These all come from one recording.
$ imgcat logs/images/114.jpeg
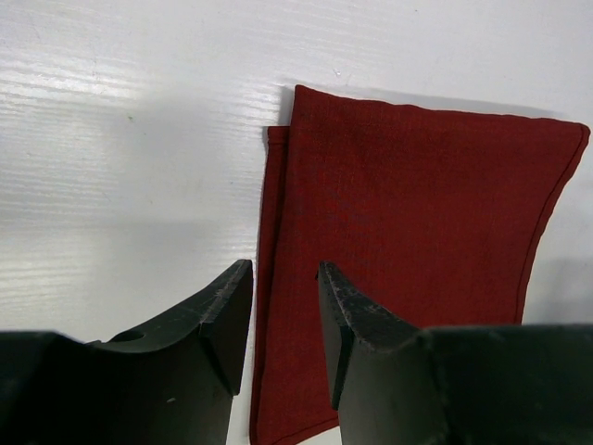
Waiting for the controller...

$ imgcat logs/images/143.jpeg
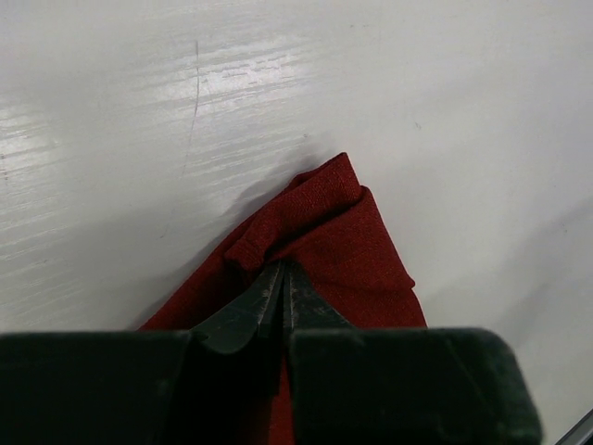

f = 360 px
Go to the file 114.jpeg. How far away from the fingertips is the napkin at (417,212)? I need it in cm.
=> 15.2
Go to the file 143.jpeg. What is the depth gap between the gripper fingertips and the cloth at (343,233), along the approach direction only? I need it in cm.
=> 1.5
